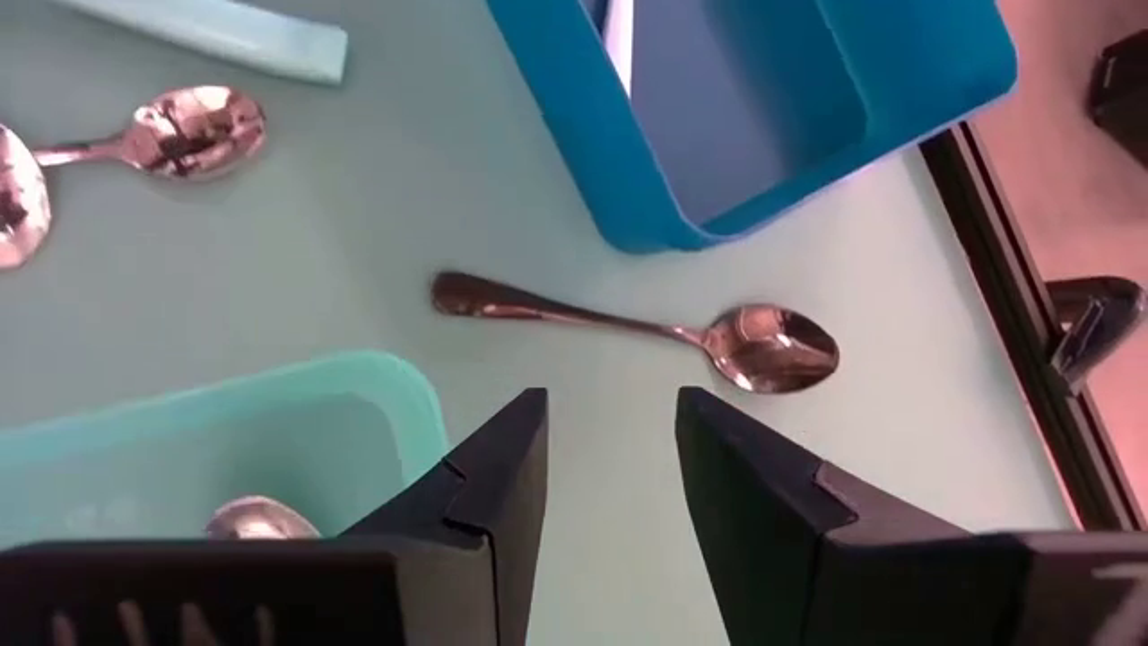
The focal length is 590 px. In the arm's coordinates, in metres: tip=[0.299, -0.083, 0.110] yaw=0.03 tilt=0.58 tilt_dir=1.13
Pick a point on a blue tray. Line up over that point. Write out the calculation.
Blue tray: at (791, 87)
Going straight down, the gripper lands at: (513, 415)
Gap right in the image ≈ 0.135 m
Gap up in the image ≈ 0.157 m
Image right, in the arm's axes = (cos(yaw), sin(yaw)) = (cos(0.03), sin(0.03)) = (1.000, 0.030)
Image up, in the arm's axes = (-sin(yaw), cos(yaw)) = (-0.030, 1.000)
Move = gap right · image right + gap up · image up = 0.135 · (1.000, 0.030) + 0.157 · (-0.030, 1.000) = (0.130, 0.161) m
Goal = tip + move = (0.299, -0.083) + (0.130, 0.161) = (0.429, 0.078) m
Distance to move = √(0.130² + 0.161²) = 0.207 m
Lined up to begin with (within 0.02 m)? 0.207 ≥ 0.02, so no
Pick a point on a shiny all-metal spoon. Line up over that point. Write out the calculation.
Shiny all-metal spoon: at (253, 517)
Going straight down, the gripper lands at: (513, 415)
Gap right in the image ≈ -0.083 m
Gap up in the image ≈ -0.032 m
Image right, in the arm's axes = (cos(yaw), sin(yaw)) = (cos(0.03), sin(0.03)) = (1.000, 0.030)
Image up, in the arm's axes = (-sin(yaw), cos(yaw)) = (-0.030, 1.000)
Move = gap right · image right + gap up · image up = -0.083 · (1.000, 0.030) + (-0.032) · (-0.030, 1.000) = (-0.082, -0.034) m
Goal = tip + move = (0.299, -0.083) + (-0.082, -0.034) = (0.217, -0.117) m
Distance to move = √((-0.082)² + (-0.034)²) = 0.089 m
Lined up to begin with (within 0.02 m)? 0.089 ≥ 0.02, so no
